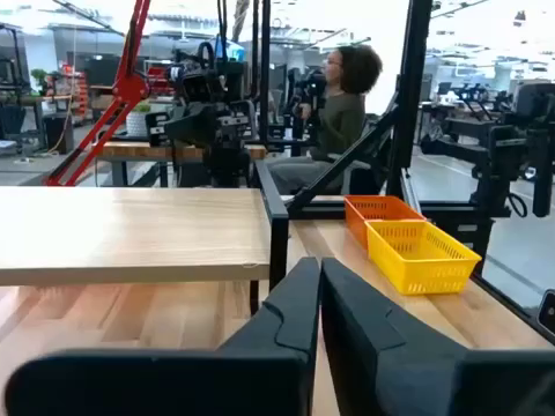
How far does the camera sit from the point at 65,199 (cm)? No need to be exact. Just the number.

37

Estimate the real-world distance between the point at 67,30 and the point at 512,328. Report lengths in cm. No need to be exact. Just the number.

519

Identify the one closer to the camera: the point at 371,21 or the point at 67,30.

point at 371,21

